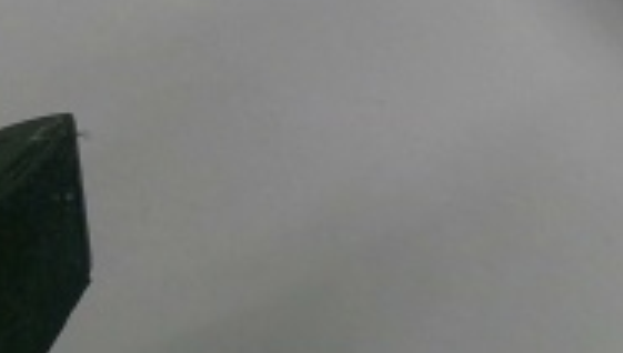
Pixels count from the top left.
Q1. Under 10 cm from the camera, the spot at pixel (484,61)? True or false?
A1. false

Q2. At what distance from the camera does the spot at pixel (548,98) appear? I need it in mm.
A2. Depth: 164 mm.

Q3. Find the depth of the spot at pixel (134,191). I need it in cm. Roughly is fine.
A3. That's 16 cm.

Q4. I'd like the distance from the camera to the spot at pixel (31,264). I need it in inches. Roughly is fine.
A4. Looks like 3 in.

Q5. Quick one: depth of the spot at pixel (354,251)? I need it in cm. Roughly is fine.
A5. It's about 15 cm away.

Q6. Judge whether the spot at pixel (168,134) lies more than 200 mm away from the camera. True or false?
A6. false

